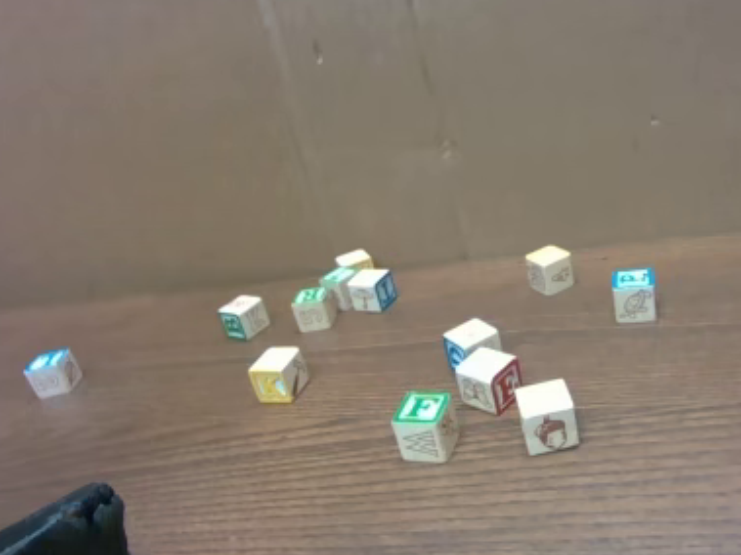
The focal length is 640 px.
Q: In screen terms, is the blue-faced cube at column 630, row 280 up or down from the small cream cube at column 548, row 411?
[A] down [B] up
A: B
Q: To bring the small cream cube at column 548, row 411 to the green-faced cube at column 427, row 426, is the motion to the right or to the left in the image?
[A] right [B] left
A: B
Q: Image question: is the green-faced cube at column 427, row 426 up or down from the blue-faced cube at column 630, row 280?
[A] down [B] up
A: A
